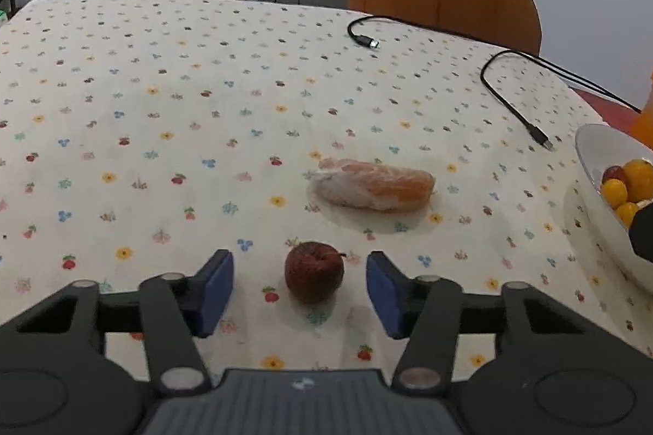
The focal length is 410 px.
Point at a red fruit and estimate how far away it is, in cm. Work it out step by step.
Location: (313, 266)
Edges: (314, 241), (314, 303)
Size in pixels = 303 - 241 = 62 px
Actual size ≈ 2.6 cm
Depth = focal length * actual size / size in pixels = 410 * 2.6 / 62 = 17.2 cm
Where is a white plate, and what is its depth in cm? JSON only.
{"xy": [601, 147], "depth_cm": 29.1}
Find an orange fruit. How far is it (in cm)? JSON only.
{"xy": [640, 172], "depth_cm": 25.9}
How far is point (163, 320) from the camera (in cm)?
7.9
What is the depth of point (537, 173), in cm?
28.5
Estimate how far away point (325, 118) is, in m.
0.283
